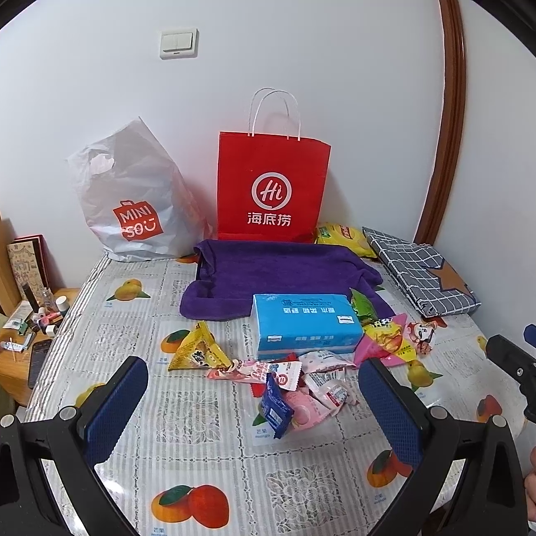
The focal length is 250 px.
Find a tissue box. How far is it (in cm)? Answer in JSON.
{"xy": [300, 324], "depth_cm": 33.7}
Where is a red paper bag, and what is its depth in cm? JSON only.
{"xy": [270, 177], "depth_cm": 48.5}
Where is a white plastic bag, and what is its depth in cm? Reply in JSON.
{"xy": [137, 203], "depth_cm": 43.2}
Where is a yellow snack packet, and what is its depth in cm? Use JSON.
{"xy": [197, 350], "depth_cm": 30.4}
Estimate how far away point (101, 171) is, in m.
0.350
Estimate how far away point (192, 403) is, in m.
0.289
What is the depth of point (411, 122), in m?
0.518
